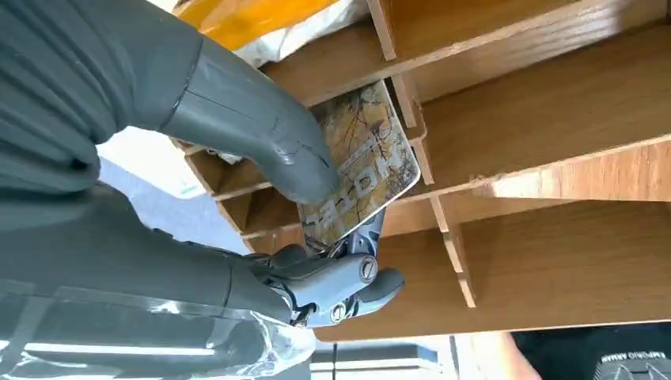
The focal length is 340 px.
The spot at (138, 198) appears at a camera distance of 1.79 m.
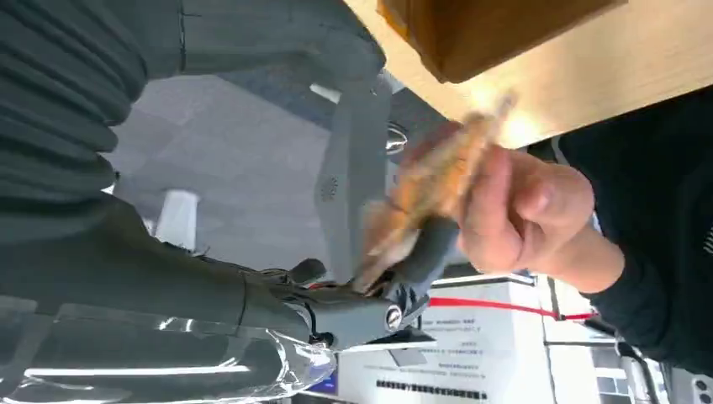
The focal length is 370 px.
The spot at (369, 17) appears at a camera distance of 0.31 m.
